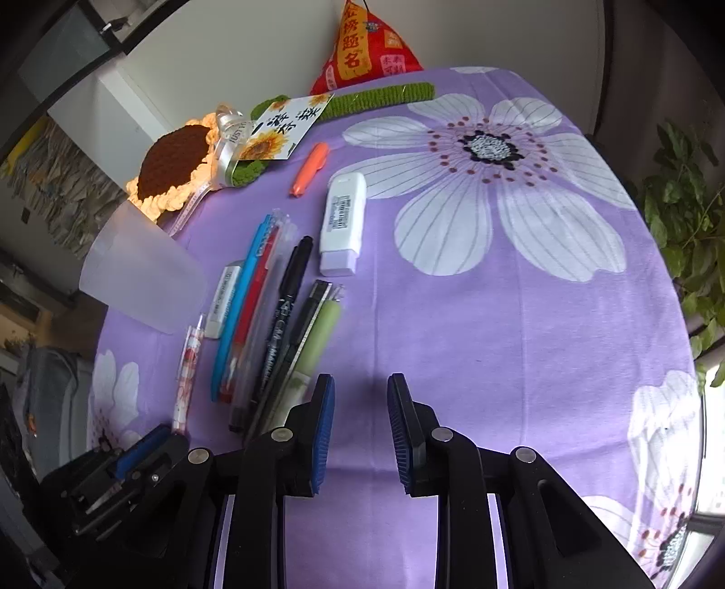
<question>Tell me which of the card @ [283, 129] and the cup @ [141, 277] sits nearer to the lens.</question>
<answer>the cup</answer>
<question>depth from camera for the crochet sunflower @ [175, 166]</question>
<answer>24.0 cm</answer>
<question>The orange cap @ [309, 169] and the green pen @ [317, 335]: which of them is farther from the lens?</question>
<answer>the orange cap</answer>
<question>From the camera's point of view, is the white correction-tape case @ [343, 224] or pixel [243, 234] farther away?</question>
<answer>pixel [243, 234]</answer>
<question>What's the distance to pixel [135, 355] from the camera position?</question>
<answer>21.0 cm</answer>
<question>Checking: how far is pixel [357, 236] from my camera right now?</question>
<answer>16.4 cm</answer>
